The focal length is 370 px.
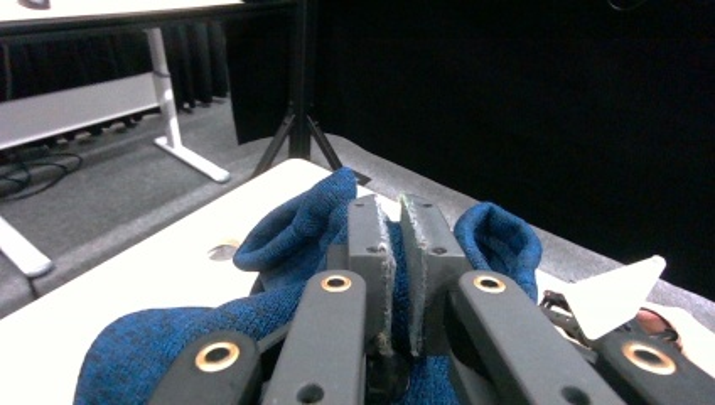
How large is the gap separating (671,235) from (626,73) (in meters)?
0.395

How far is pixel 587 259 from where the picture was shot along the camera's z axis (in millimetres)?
1485

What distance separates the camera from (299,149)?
5.580 ft

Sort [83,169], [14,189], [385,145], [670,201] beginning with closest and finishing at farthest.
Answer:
[670,201] < [385,145] < [14,189] < [83,169]

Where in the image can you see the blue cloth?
(287, 245)

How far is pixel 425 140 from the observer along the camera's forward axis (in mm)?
1202

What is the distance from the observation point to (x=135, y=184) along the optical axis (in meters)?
1.590

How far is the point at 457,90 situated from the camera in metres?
1.063

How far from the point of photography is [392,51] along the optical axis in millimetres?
1168

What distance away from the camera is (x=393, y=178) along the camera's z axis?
1.811 meters

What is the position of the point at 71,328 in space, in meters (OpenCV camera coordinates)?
(-0.292, 0.128, 0.370)

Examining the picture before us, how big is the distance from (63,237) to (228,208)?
116.6cm

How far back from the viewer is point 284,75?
5.087 ft

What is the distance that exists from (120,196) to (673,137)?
182.9cm

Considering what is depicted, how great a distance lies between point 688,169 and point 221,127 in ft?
6.609

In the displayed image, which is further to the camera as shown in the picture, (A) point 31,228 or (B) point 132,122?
(B) point 132,122

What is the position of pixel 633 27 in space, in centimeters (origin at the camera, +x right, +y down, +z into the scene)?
(58.1, -36.9, 76.6)
